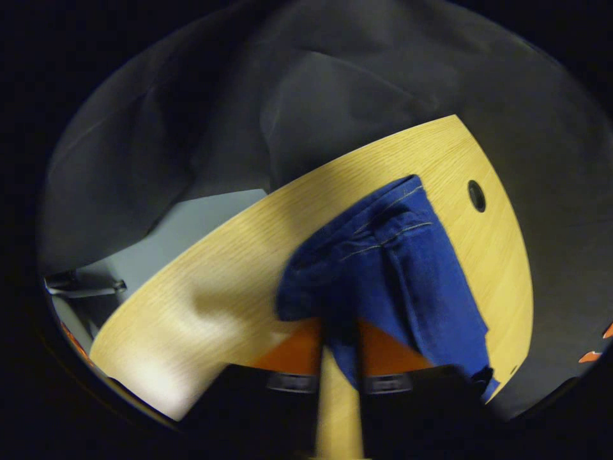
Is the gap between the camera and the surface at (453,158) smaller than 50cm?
yes
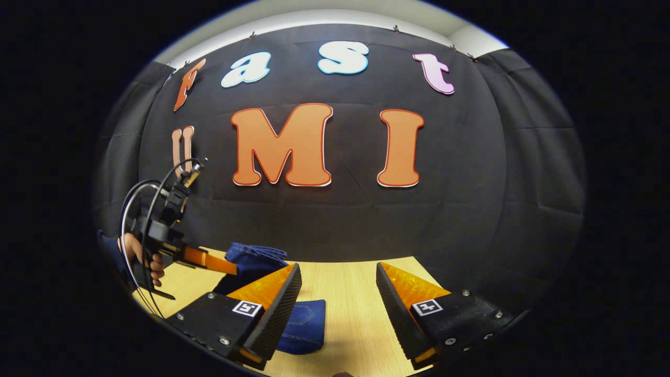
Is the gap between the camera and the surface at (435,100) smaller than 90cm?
yes
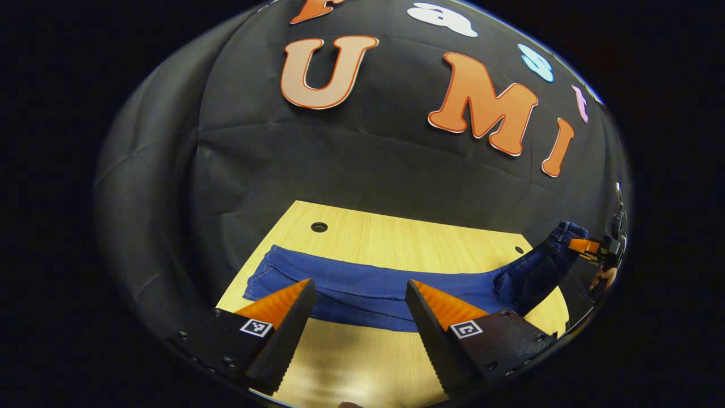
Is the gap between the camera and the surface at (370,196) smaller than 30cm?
no
